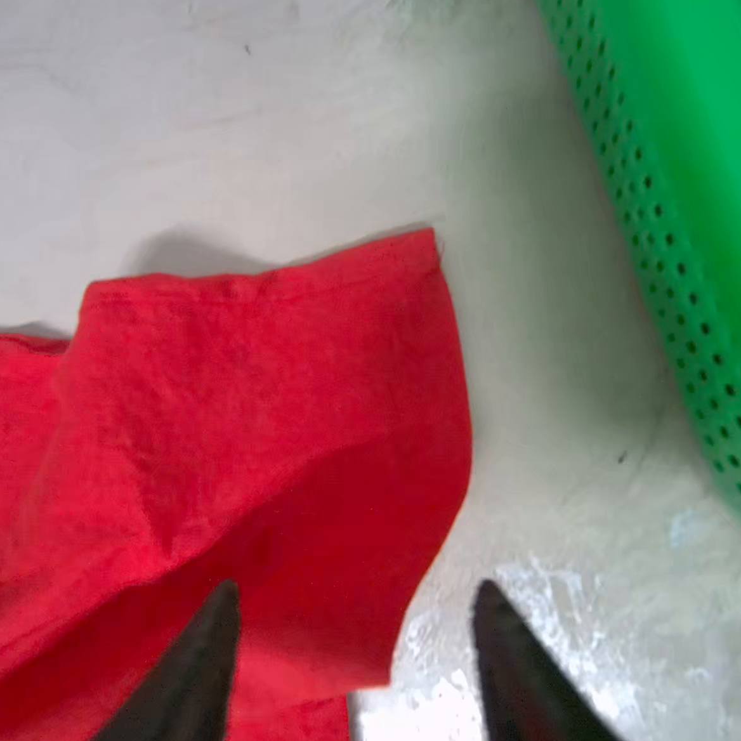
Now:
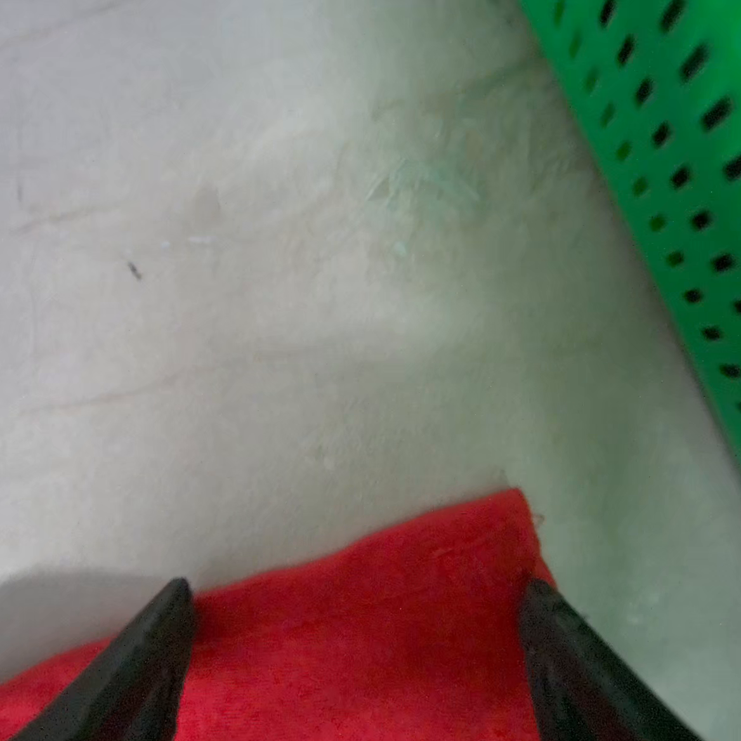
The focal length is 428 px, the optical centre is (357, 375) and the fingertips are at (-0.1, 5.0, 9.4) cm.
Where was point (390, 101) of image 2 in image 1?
out of view
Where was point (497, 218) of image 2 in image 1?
[463, 15]
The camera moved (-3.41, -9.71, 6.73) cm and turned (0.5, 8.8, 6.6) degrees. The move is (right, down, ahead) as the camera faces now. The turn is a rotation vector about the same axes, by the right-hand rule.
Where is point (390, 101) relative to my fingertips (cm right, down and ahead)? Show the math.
Same point in image 1: out of view, so can't triangulate
Depth ≈ 10.7 cm
Right of the camera ≈ 0.8 cm
Down from the camera ≈ -6.4 cm
From the fingertips = (right, down, depth) - fingertips = (0.8, -6.4, 10.7) - (-0.1, 5.0, 9.4) = (0.9, -11.4, 1.3) cm
Between the fingers? no
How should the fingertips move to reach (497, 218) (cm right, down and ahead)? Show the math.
Same point in image 1: (463, 15)
Lens distortion: small, but non-square pixels can throw off triangulation
Depth ≈ 10.5 cm
Right of the camera ≈ 3.4 cm
Down from the camera ≈ -3.6 cm
From the fingertips = (right, down, depth) - fingertips = (3.4, -3.6, 10.5) - (-0.1, 5.0, 9.4) = (3.5, -8.6, 1.1) cm
Between the fingers? no
